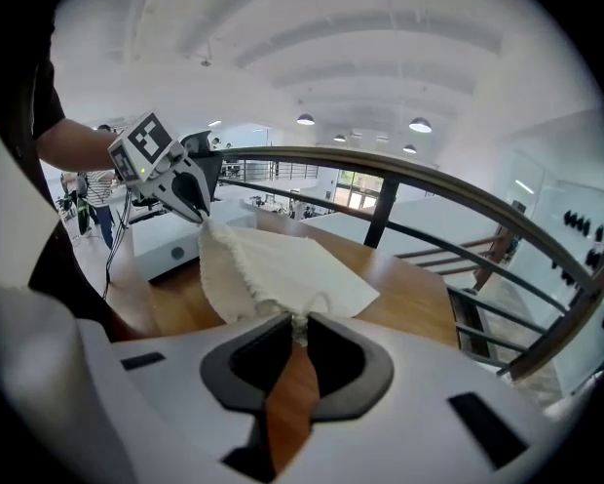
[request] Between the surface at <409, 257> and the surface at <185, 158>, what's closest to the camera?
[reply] the surface at <185, 158>
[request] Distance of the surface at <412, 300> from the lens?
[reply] about 0.268 m
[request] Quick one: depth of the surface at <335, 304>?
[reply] about 0.222 m
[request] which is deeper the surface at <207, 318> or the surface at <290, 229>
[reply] the surface at <290, 229>
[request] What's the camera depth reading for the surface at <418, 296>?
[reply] about 0.277 m
